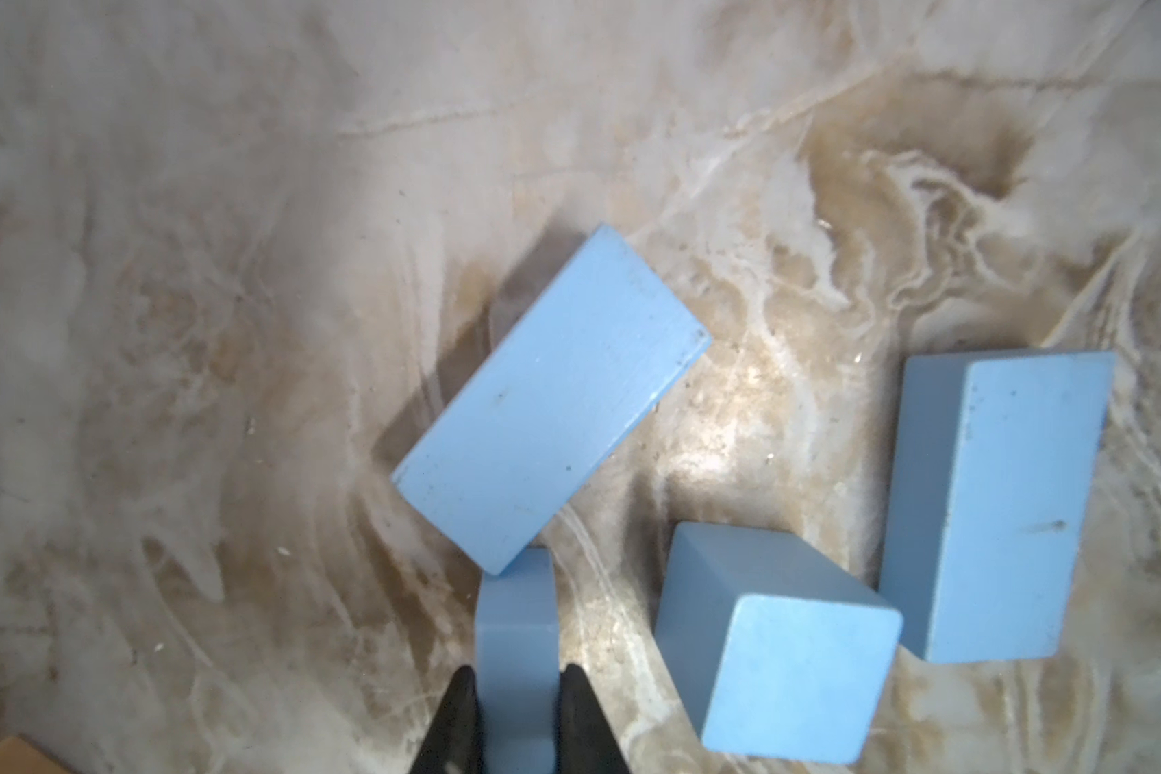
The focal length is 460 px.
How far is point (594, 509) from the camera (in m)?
0.105
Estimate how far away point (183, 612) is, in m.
0.108
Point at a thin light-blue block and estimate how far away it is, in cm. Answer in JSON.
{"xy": [518, 625], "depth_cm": 7.7}
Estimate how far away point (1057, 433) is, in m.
0.088
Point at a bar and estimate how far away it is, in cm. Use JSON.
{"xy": [997, 498], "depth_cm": 9.0}
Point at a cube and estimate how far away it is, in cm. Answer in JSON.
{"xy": [792, 676], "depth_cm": 7.9}
